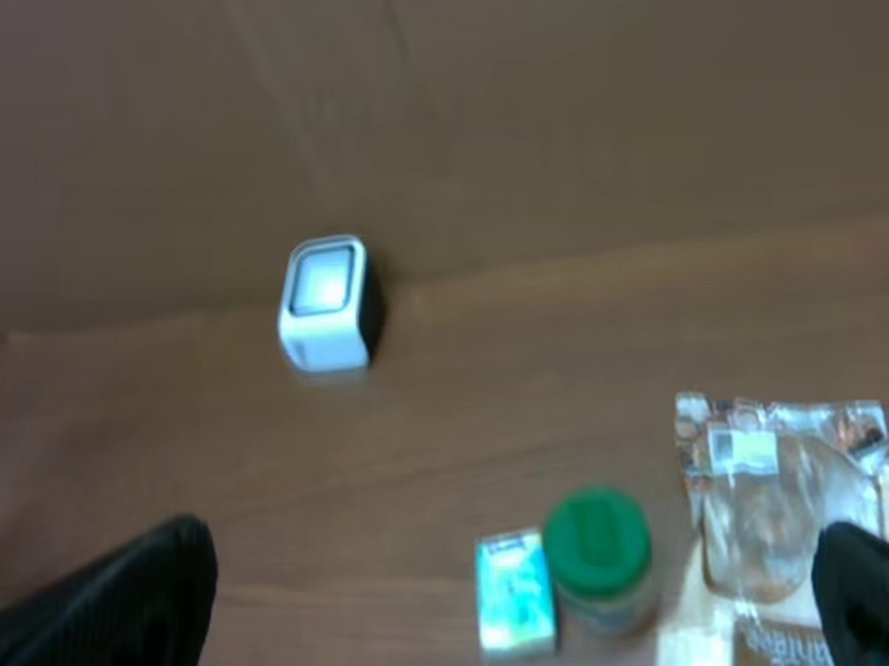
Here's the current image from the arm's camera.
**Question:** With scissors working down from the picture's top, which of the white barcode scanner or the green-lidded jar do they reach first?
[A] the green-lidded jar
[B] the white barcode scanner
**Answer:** [B] the white barcode scanner

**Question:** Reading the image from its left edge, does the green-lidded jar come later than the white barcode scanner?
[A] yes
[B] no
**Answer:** [A] yes

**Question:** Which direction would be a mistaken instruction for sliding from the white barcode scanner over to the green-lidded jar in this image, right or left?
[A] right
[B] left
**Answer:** [B] left

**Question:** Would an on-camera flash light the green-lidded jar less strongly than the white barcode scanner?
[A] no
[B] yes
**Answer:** [A] no

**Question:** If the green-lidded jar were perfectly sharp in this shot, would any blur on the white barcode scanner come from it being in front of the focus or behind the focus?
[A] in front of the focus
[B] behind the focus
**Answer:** [B] behind the focus

